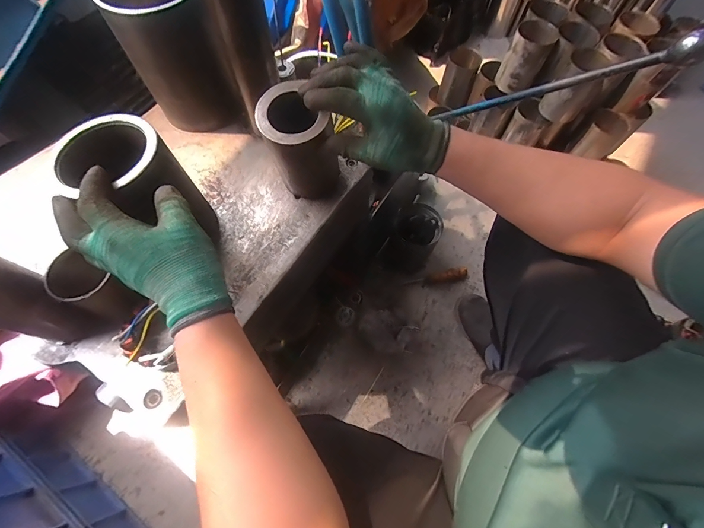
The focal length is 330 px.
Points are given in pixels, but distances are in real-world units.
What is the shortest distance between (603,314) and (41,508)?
3.088 ft

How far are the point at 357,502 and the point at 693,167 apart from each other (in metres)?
1.59

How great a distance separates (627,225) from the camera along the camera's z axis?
345 millimetres

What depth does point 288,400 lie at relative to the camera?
2.615 ft

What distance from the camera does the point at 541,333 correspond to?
0.48 m

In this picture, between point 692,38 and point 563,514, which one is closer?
point 563,514

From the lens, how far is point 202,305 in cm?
28.4

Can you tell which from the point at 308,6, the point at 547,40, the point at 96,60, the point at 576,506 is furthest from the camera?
the point at 547,40

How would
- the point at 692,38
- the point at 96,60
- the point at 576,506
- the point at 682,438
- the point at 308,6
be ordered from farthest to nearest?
the point at 308,6, the point at 96,60, the point at 692,38, the point at 576,506, the point at 682,438

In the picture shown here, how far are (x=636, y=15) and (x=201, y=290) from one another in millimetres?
1064

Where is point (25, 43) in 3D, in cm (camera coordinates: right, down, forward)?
(-44.5, -30.1, 45.4)

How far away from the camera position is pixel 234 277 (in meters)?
0.45

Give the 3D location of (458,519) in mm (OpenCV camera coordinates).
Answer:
(104, 251, 329)

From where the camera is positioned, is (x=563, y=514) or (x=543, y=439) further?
(x=543, y=439)

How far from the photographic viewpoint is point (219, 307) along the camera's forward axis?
0.29 m

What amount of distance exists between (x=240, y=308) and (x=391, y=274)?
543mm

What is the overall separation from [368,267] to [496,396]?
517 millimetres

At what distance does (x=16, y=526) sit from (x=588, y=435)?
0.79 meters

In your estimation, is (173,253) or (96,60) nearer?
(173,253)

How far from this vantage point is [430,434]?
77.2 cm

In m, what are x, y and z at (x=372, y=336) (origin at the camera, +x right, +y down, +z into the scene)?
(0.049, 0.179, 0.825)

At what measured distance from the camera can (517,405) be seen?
0.38 meters

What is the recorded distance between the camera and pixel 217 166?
52.6 centimetres
